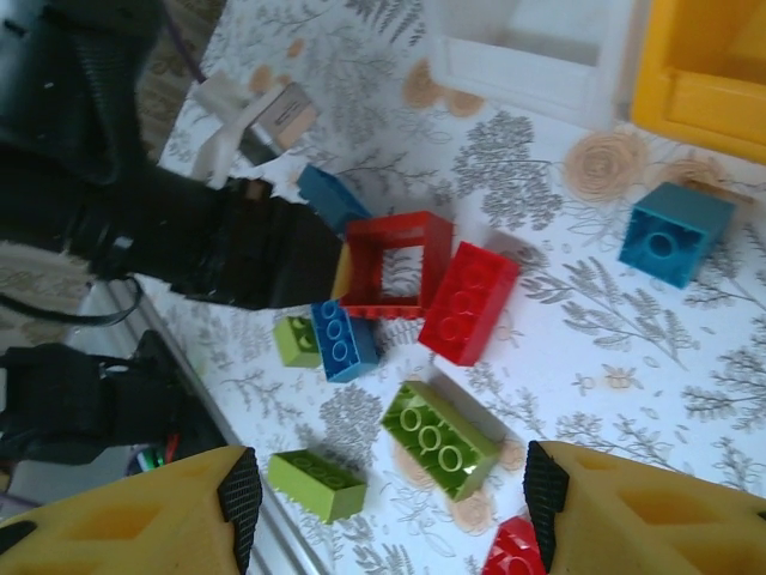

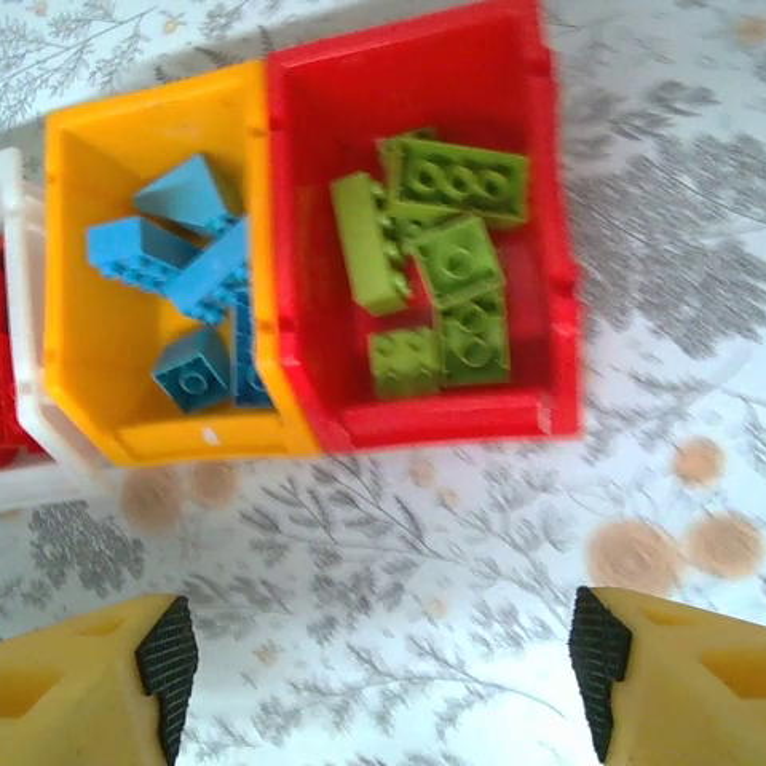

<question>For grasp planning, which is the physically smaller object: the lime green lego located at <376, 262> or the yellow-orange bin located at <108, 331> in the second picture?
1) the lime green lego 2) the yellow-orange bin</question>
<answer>1)</answer>
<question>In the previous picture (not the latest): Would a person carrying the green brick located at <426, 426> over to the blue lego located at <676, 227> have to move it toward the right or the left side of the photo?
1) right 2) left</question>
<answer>1)</answer>
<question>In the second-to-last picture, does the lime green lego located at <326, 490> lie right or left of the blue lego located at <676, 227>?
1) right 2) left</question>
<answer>2)</answer>
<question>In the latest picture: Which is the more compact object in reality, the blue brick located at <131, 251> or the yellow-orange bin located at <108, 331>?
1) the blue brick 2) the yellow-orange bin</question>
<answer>1)</answer>
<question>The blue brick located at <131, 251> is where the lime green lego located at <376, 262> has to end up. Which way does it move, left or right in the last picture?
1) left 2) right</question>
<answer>1)</answer>
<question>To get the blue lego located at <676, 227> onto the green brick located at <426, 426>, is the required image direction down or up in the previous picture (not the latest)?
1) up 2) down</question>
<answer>2)</answer>
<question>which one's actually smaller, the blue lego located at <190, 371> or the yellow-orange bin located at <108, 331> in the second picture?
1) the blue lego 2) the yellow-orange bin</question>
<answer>1)</answer>
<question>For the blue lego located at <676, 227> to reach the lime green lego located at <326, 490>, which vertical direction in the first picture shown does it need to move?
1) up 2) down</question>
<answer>2)</answer>
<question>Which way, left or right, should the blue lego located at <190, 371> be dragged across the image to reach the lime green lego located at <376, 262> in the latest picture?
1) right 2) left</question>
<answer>1)</answer>
